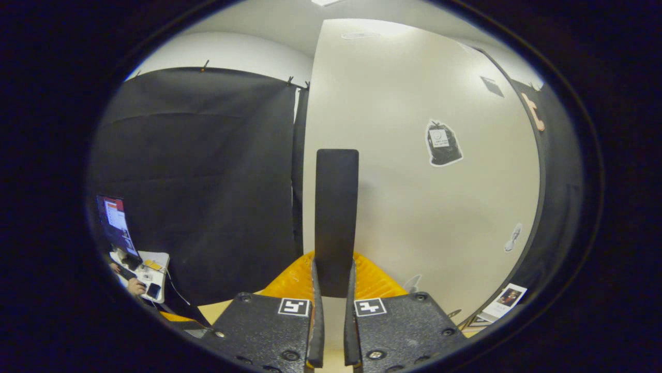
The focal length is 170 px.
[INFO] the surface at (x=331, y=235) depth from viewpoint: 12 cm
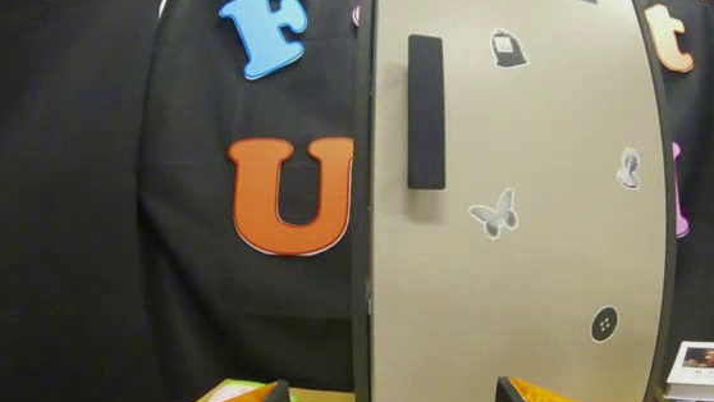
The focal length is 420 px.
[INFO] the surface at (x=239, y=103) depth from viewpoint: 96 cm
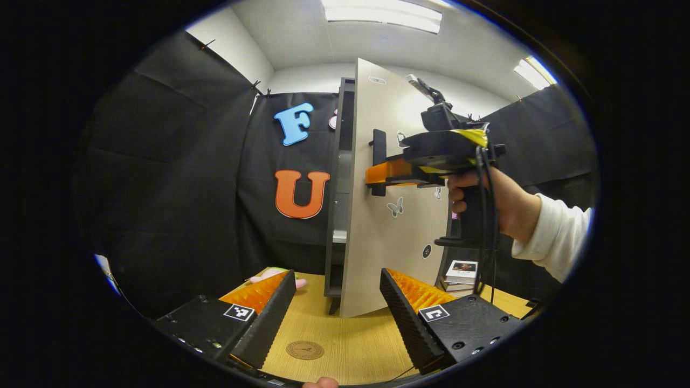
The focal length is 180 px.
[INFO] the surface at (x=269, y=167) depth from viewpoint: 94 cm
